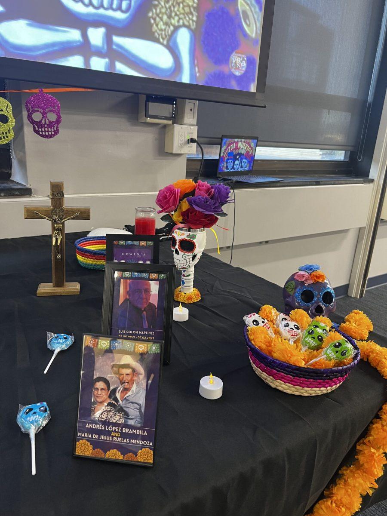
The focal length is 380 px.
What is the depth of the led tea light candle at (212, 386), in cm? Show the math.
Opposite edges: (210, 373), (210, 400)
Real span: about 4.8 cm
Apparent span = 400 - 373 = 27 px
Depth = focal length * real span / apparent span = 380 * 4.8 / 27 = 67.6 cm
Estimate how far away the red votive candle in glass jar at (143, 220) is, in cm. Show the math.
Opposite edges: (145, 206), (145, 235)
Real span: about 9.1 cm
Apparent span = 235 - 206 = 29 px
Depth = focal length * real span / apparent span = 380 * 9.1 / 29 = 119.2 cm
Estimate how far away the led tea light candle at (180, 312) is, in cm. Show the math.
Opposite edges: (180, 303), (180, 322)
Real span: about 4.8 cm
Apparent span = 322 - 303 = 19 px
Depth = focal length * real span / apparent span = 380 * 4.8 / 19 = 96.0 cm
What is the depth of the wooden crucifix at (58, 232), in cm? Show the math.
Opposite edges: (57, 181), (57, 295)
Real span: about 31.1 cm
Apparent span = 295 - 181 = 114 px
Depth = focal length * real span / apparent span = 380 * 31.1 / 114 = 103.7 cm
